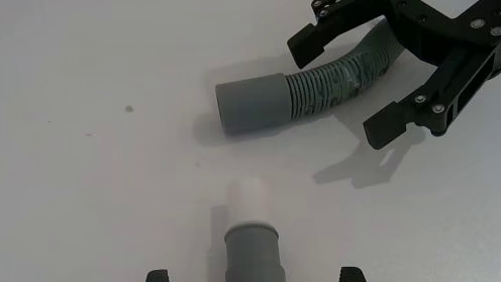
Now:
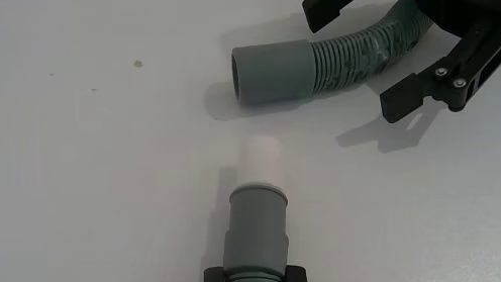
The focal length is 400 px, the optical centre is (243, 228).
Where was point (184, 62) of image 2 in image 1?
[172, 103]
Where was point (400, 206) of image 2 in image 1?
[377, 236]
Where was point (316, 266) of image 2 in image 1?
out of view
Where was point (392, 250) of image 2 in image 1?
[370, 278]
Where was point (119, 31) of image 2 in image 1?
[111, 76]
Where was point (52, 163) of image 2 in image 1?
[48, 204]
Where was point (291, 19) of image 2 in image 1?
[272, 59]
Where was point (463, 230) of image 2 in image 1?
[437, 257]
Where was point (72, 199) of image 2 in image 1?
[68, 238]
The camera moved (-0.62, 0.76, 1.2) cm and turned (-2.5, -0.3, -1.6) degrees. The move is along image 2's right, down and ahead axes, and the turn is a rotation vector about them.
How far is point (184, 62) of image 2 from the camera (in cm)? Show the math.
Same point in image 1: (172, 103)
Lens distortion: small
With the camera's turn undone = (172, 103) rotated by (2.5, 0.3, 1.6) degrees = (177, 82)
Shift in y = 82 − 62 = 20 px
Pixels from centre = 82 − 228 = -146 px
Depth = (focal length × move down − pixels from centre × move ahead) ÷ shift = (400 × 0.76 − (-146) × 1.2) ÷ 20 = (304 − (-175.2)) ÷ 20 = 479.2 ÷ 20 = 24.0 cm
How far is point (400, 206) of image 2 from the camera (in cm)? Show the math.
Same point in image 1: (377, 236)
Lens distortion: small
With the camera's turn undone = (377, 236) rotated by (2.5, 0.3, 1.6) degrees = (379, 222)
Shift in x = 379 − 400 = -21 px
Pixels from centre = 379 − 243 = 136 px
Depth = (focal length × move right − pixels from centre × move ahead) ÷ shift = (400 × (-0.62) − 136 × 1.2) ÷ (-21) = (-248 − 163.2) ÷ (-21) = -411.2 ÷ (-21) = 19.6 cm
